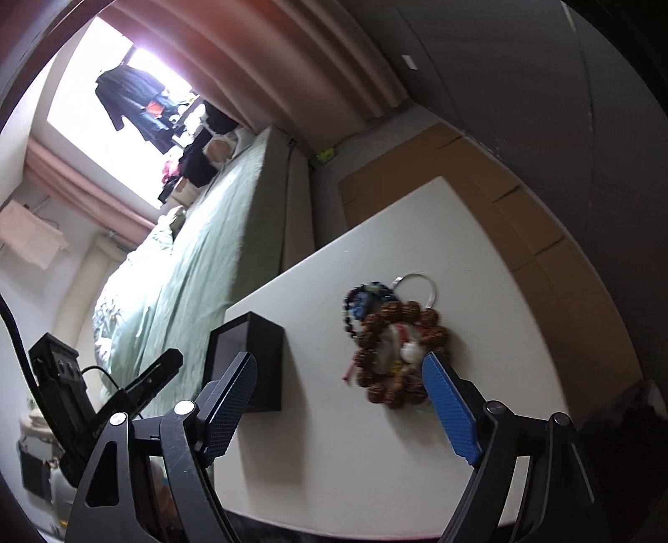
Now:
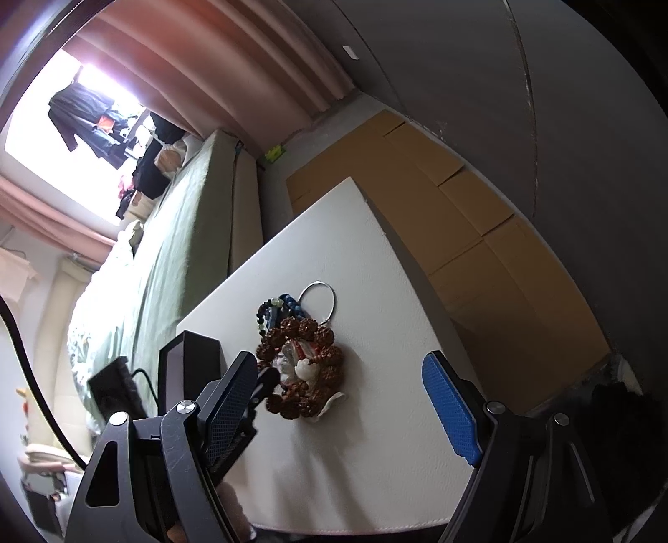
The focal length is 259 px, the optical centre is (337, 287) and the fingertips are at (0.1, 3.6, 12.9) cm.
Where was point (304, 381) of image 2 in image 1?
[409, 364]
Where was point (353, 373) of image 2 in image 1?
[458, 358]
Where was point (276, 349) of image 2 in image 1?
[378, 334]
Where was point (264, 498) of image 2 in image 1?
[321, 496]
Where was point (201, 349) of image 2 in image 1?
[264, 334]
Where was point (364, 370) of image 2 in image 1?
[470, 355]
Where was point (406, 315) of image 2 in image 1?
[512, 308]
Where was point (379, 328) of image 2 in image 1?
[485, 318]
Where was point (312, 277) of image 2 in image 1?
[406, 268]
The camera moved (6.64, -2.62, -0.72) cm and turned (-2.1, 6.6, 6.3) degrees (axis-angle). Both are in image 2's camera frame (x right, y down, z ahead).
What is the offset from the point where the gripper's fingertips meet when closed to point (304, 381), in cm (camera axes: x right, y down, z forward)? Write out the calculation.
In image 1: (409, 364)
Lens distortion: too large to triangulate
Depth by eye ≈ 20.6 cm
Right of the camera ≈ -2.8 cm
Down from the camera ≈ 7.9 cm
From the fingertips = (right, down, depth) - fingertips = (-2.8, 7.9, 20.6) - (0.1, 3.6, 12.9) = (-2.9, 4.3, 7.7) cm
Between the fingers? no
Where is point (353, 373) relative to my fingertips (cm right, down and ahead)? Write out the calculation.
In image 1: (458, 358)
Lens distortion: too large to triangulate
Depth by eye ≈ 20.9 cm
Right of the camera ≈ 1.3 cm
Down from the camera ≈ 7.2 cm
From the fingertips = (right, down, depth) - fingertips = (1.3, 7.2, 20.9) - (0.1, 3.6, 12.9) = (1.2, 3.6, 8.0) cm
Between the fingers? no
